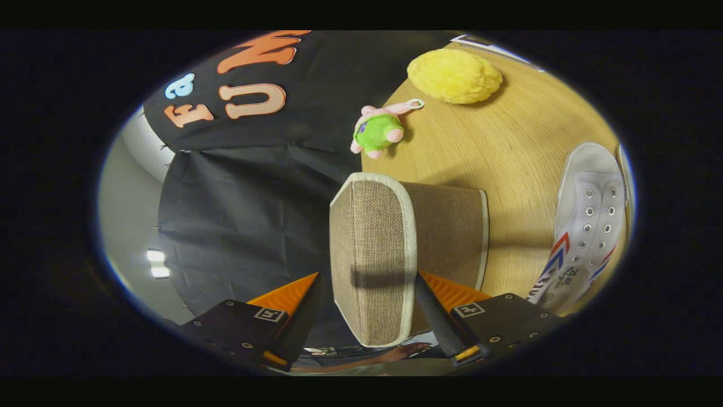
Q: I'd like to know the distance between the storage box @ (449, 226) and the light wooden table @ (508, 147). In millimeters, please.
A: 155
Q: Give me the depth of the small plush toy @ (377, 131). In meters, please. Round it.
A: 0.39
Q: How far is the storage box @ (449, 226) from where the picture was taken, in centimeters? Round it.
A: 18
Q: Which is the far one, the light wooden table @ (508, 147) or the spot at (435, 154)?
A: spot at (435, 154)
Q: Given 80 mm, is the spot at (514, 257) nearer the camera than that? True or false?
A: False
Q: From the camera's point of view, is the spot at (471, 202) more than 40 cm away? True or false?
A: False
